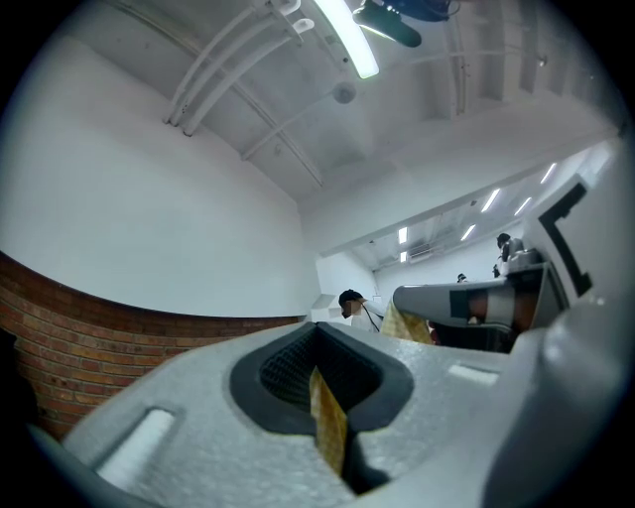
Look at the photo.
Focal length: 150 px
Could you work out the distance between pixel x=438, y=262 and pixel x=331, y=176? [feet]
17.4
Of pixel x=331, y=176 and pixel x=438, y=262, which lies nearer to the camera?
pixel x=331, y=176
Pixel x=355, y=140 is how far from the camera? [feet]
5.6
